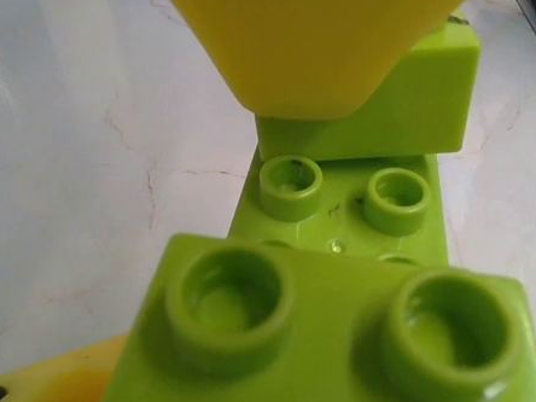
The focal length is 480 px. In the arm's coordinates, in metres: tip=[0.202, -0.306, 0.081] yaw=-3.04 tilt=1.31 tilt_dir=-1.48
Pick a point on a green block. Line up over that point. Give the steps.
Green block: at (400, 100)
Going straight down, the gripper lands at: (311, 337)
Error right in the image ≈ 0.011 m
Error up in the image ≈ 0.008 m
Image right, in the arm's axes = (cos(yaw), sin(yaw)) = (cos(-3.04), sin(-3.04)) = (-0.995, -0.101)
Image up, in the arm's axes = (-sin(yaw), cos(yaw)) = (0.101, -0.995)
Move = error right · image right + error up · image up = 0.011 · (-0.995, -0.101) + 0.008 · (0.101, -0.995) = (-0.010, -0.009) m
New position = tip + move = (0.202, -0.306) + (-0.010, -0.009) = (0.192, -0.315) m
Length of the move = √((-0.010)² + (-0.009)²) = 0.013 m
Lined up to begin with (within 0.02 m)? 0.013 < 0.02, so yes
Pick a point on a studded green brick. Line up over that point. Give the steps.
Studded green brick: at (326, 355)
Going straight down, the gripper lands at: (311, 337)
Error right in the image ≈ 0.000 m
Error up in the image ≈ -0.025 m
Image right, in the arm's axes = (cos(yaw), sin(yaw)) = (cos(-3.04), sin(-3.04)) = (-0.995, -0.101)
Image up, in the arm's axes = (-sin(yaw), cos(yaw)) = (0.101, -0.995)
Move = error right · image right + error up · image up = 0.000 · (-0.995, -0.101) + (-0.025) · (0.101, -0.995) = (-0.003, 0.025) m
New position = tip + move = (0.202, -0.306) + (-0.003, 0.025) = (0.199, -0.281) m
Length of the move = √((-0.003)² + 0.025²) = 0.025 m
Lined up to begin with (within 0.02 m)? 0.025 ≥ 0.02, so no
